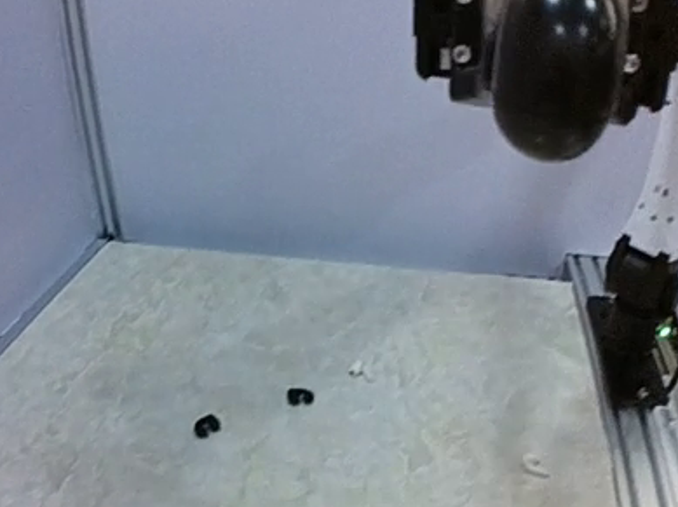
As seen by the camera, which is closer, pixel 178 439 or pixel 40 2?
pixel 178 439

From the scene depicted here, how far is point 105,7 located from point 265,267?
0.455 meters

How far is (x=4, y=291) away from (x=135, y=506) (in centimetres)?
39.8

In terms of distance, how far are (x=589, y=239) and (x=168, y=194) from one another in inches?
25.78

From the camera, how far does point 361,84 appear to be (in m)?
0.776

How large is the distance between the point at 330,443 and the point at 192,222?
50.6cm

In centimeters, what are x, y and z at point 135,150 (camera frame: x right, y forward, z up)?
(-32.1, 89.0, 16.3)

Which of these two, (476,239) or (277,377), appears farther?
(476,239)

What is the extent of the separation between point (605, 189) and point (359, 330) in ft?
1.338

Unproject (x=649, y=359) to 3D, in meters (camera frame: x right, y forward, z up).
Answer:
(0.359, 0.617, -0.121)

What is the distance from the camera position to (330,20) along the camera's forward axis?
0.740 m

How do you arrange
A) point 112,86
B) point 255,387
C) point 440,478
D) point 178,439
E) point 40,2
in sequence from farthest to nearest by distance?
point 112,86 → point 40,2 → point 255,387 → point 178,439 → point 440,478

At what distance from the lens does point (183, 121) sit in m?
0.849

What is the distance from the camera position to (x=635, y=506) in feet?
1.532

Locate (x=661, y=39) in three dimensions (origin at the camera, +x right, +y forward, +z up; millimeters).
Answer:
(124, 194, 80)

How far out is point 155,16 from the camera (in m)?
0.774

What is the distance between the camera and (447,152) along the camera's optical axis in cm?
80.4

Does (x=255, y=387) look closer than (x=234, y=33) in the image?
Yes

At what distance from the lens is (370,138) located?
2.667ft

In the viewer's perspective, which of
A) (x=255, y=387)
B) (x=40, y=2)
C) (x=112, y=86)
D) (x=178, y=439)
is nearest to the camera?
(x=178, y=439)

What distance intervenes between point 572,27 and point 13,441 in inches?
24.50

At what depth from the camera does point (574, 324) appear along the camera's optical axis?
70.4 centimetres

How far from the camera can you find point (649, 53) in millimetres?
195
